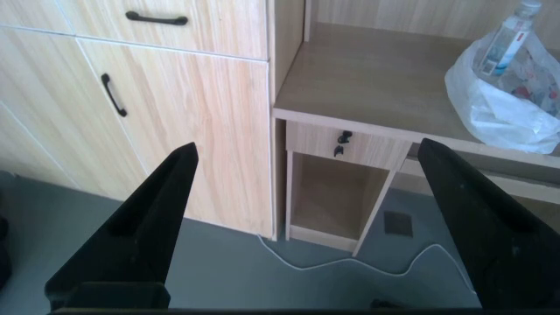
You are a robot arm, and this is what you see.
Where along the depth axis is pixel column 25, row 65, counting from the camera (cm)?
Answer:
Roughly 66.1 cm.
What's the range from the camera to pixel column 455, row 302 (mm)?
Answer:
Looks like 919 mm.
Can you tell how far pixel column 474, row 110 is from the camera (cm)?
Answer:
Around 50.5 cm.
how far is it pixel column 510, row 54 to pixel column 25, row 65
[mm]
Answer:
Roughly 1044 mm.
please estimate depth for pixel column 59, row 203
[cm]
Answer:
The depth is 108.7 cm.
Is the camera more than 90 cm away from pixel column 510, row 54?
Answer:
No
